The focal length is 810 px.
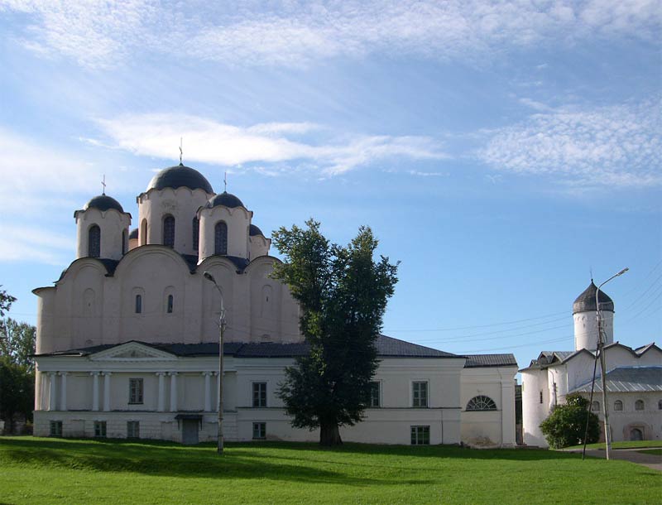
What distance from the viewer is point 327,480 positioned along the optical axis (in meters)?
24.8

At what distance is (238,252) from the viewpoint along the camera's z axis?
50156 millimetres

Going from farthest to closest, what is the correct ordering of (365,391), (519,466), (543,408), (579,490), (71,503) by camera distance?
(543,408) → (365,391) → (519,466) → (579,490) → (71,503)

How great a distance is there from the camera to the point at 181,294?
47719mm

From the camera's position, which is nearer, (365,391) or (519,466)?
(519,466)

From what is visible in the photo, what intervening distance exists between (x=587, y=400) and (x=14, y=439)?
3772cm

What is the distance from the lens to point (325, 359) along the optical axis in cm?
3725

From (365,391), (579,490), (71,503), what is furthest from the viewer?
(365,391)

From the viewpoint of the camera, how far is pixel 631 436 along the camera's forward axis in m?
57.7

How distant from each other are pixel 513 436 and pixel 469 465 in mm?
19621

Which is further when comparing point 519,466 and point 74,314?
point 74,314

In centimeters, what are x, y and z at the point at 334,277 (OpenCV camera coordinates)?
(18, 120, 3862)

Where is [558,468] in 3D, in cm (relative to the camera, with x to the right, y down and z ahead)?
(770, 731, 2747)

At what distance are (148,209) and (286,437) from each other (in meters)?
18.2

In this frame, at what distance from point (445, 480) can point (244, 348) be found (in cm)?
2156

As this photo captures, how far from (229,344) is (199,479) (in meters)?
21.8

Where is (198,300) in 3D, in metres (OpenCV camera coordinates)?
(-7.74, 2.82, 47.38)

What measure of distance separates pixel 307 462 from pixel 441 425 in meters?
15.7

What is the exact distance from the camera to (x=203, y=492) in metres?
20.4

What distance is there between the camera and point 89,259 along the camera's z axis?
4891 centimetres

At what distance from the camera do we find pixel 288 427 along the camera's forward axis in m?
42.5

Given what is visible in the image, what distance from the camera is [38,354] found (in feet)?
149

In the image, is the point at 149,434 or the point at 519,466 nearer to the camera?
the point at 519,466
